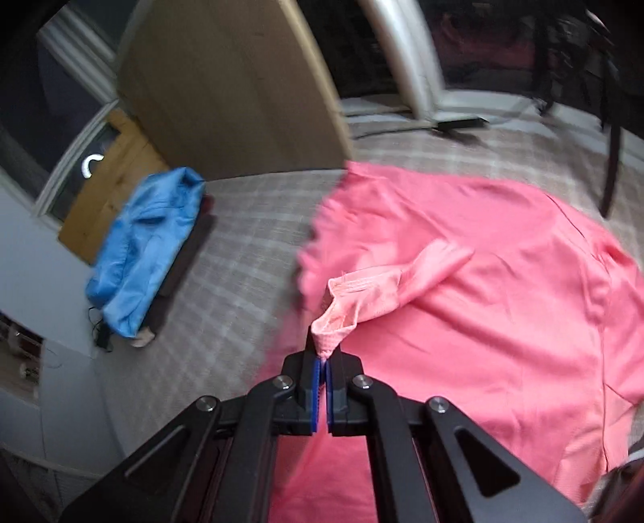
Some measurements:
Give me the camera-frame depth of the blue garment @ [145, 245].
27.2cm.
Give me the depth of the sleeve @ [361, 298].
13.4cm.
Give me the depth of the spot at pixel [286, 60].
21.1cm.
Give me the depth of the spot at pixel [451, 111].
26.0cm.
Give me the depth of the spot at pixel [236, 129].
34.3cm.
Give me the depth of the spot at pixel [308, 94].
24.4cm.
